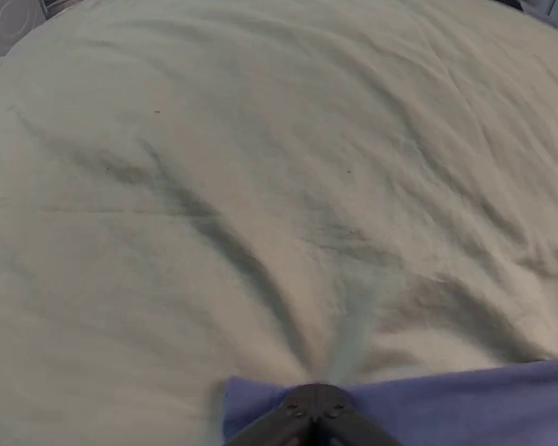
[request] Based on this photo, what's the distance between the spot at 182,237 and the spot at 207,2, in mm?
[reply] 355 millimeters
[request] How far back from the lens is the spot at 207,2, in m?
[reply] 0.323 meters
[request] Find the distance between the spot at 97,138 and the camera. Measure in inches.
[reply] 6.7 inches
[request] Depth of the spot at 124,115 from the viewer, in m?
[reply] 0.180 meters
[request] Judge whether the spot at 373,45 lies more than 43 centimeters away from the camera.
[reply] no
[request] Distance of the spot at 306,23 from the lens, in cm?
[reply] 25.4 centimeters
